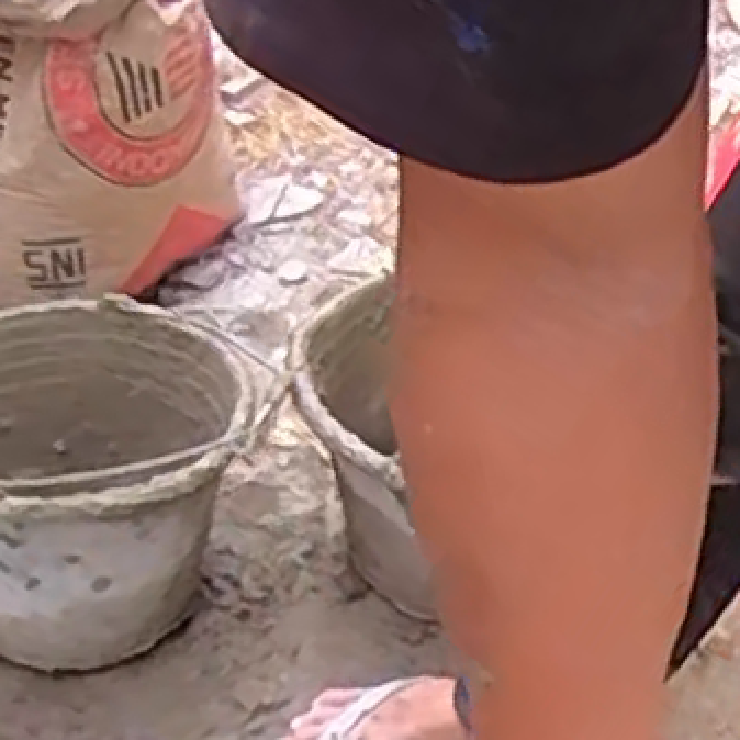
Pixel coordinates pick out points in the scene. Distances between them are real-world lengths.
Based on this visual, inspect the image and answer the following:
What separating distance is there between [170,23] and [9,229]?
0.299m

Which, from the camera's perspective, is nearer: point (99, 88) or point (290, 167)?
point (99, 88)

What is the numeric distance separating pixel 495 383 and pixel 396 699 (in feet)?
2.440

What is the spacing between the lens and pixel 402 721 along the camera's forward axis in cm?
105.1

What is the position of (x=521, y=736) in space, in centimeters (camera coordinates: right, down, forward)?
(4.7, 11.5, 43.9)

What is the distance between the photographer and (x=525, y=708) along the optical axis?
1.411ft

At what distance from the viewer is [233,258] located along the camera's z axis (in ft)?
5.216

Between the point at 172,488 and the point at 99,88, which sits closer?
the point at 172,488

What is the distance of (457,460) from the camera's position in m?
0.384

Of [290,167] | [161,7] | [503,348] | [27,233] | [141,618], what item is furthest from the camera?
[290,167]

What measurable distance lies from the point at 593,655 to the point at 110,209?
1121 millimetres

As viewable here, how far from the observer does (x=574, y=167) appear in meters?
0.305

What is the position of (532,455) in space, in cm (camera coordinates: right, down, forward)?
(4.6, 2.4, 38.8)

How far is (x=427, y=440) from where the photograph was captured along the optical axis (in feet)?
1.249

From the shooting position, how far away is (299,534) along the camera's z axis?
130.2 centimetres

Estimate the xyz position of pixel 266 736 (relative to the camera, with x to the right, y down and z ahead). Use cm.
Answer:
(-8.2, 28.9, 110.8)

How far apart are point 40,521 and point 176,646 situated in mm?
219

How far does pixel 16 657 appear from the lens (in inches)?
46.81

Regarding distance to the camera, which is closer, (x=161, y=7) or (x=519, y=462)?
(x=519, y=462)

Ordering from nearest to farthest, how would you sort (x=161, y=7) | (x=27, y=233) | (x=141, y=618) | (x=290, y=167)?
(x=141, y=618) < (x=161, y=7) < (x=27, y=233) < (x=290, y=167)

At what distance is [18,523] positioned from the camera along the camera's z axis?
1.032 metres

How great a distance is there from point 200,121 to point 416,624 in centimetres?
58.5

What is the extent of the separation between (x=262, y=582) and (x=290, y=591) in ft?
0.096
